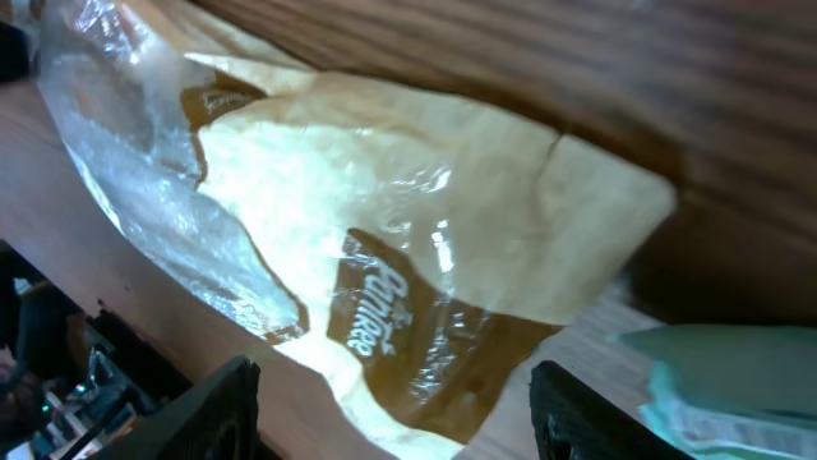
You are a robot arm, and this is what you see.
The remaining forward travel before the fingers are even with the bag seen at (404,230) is 15 mm.
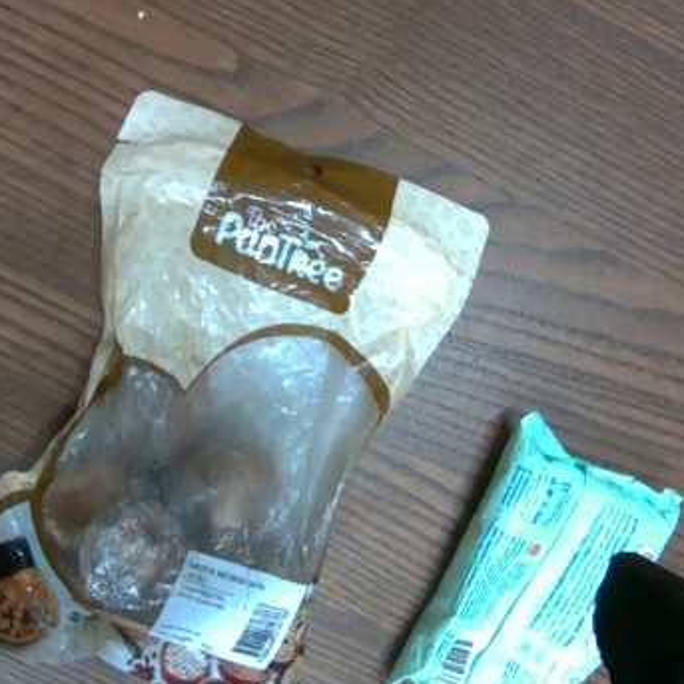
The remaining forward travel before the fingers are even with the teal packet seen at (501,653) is 111 mm.
